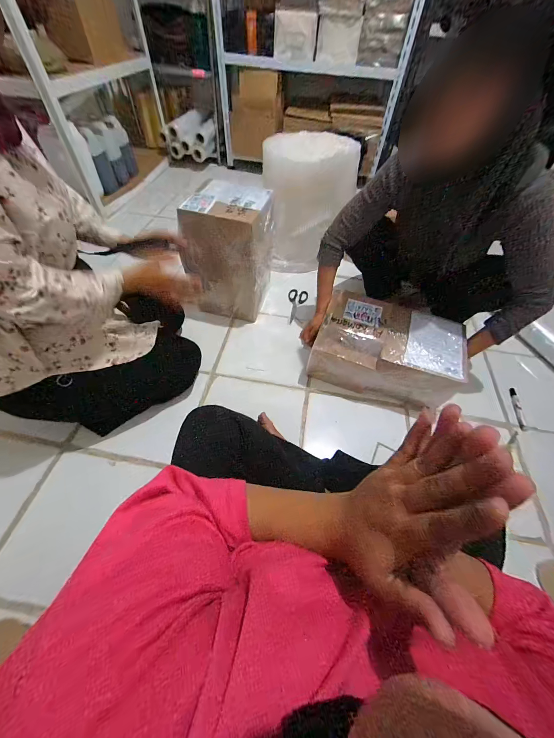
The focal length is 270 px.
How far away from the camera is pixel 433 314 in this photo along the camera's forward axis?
813mm

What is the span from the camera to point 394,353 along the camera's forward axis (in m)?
0.740

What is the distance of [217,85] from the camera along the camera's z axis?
1.601 metres

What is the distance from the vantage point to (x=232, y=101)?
1.661 meters

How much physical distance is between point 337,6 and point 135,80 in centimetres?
114.1

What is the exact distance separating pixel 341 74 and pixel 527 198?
1.550m

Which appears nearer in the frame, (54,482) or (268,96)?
(54,482)

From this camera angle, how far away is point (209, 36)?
145.9cm

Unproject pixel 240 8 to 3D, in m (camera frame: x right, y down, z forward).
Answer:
(-0.187, -1.858, 1.370)

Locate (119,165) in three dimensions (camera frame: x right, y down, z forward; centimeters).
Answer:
(-86.8, -112.5, 146.8)

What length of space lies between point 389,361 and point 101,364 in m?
0.725

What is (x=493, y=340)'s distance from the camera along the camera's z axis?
0.731 metres

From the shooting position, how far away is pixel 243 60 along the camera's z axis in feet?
4.982

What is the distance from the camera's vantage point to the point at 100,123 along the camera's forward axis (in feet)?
4.343

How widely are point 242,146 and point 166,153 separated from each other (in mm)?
516

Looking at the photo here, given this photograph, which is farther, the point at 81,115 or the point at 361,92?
the point at 361,92

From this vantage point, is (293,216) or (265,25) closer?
(293,216)

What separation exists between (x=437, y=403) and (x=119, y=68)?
90.87 inches

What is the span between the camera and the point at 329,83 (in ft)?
4.963

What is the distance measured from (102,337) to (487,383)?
114.7cm

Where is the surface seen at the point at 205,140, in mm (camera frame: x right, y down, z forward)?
(-472, -1505, 1750)

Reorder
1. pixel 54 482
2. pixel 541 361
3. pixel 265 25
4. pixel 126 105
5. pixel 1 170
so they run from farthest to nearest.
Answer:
pixel 126 105 > pixel 265 25 > pixel 541 361 > pixel 54 482 > pixel 1 170

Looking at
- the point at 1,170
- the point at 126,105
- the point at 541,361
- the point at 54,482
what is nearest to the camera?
the point at 1,170
